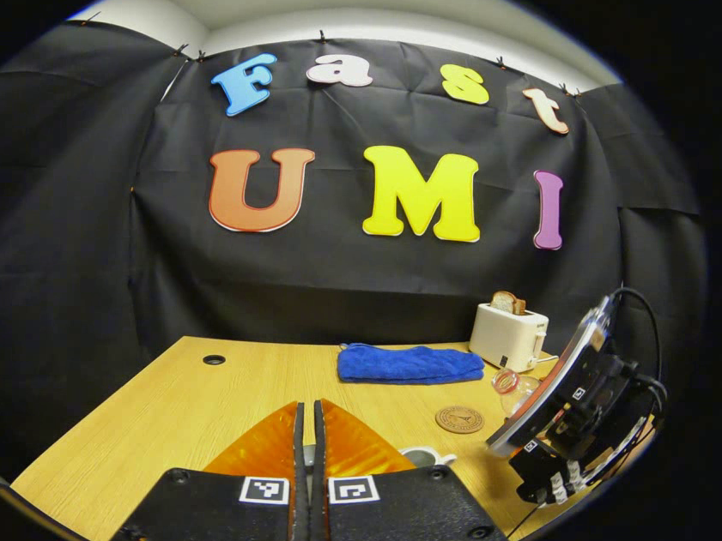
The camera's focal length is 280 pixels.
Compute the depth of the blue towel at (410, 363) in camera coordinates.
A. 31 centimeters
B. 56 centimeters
B. 56 centimeters
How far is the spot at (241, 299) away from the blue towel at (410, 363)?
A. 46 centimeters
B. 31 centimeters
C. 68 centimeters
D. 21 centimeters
A. 46 centimeters
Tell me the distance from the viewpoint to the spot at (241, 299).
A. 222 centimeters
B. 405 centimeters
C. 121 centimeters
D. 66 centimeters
D. 66 centimeters
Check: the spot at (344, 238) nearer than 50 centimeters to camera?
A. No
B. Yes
A. No
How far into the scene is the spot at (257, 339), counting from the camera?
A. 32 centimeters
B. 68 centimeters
B. 68 centimeters
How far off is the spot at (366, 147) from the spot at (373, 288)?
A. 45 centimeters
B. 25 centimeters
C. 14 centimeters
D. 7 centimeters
A. 45 centimeters
